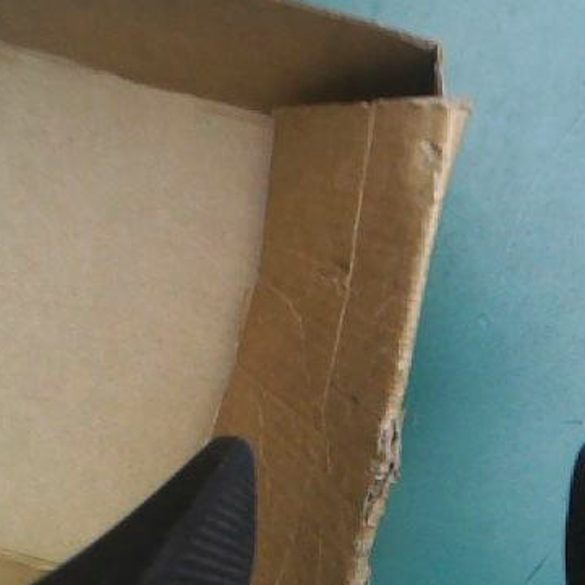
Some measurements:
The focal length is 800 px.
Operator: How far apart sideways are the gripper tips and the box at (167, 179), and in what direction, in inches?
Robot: 3.2 left
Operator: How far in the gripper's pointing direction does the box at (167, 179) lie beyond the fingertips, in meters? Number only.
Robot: 0.168
